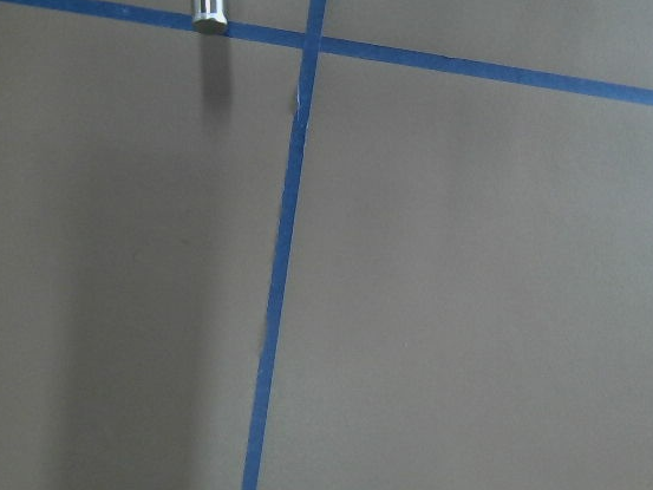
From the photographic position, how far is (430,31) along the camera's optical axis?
13.82 inches

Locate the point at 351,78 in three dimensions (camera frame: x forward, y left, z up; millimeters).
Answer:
(350, -16, 107)

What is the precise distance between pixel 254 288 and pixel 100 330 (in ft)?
0.330

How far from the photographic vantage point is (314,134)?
0.352 metres

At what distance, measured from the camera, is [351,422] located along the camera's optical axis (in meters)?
0.361

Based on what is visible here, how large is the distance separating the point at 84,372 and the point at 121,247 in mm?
84

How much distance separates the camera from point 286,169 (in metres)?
0.352

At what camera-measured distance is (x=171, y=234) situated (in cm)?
35.2

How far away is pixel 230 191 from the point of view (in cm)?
35.1

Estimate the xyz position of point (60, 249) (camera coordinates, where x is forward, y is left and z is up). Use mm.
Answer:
(350, 167, -3)

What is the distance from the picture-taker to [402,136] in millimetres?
353

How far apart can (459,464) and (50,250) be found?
30.1 centimetres

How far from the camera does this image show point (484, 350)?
1.187 ft

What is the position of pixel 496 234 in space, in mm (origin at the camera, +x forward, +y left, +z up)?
(358, -113, 7)

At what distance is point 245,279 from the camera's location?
0.355 metres

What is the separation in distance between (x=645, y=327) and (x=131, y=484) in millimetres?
358

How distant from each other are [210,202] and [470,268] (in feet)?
0.573

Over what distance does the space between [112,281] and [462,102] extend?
253 mm
